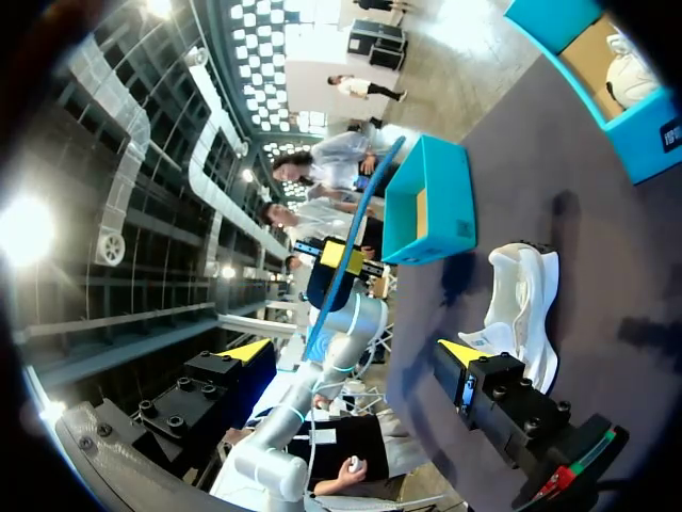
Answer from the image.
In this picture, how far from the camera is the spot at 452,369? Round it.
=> Maybe 9 cm.
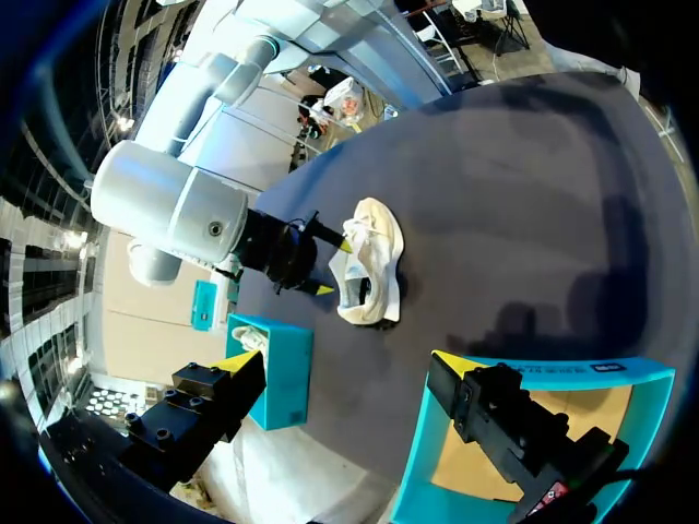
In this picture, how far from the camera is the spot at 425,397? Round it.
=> Maybe 25 cm.
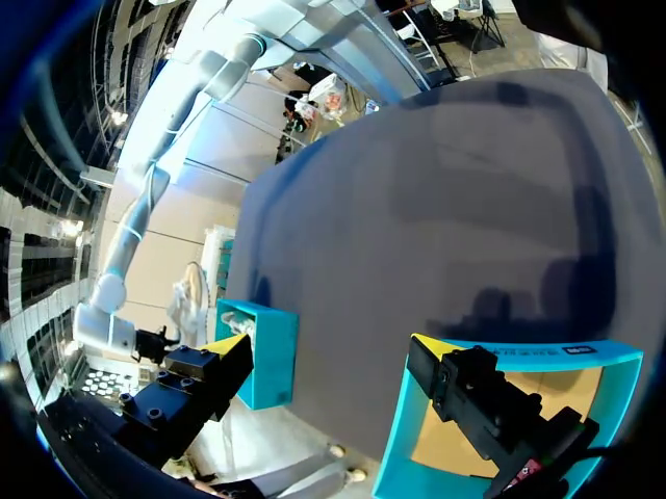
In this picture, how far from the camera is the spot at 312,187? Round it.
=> Maybe 72 cm.
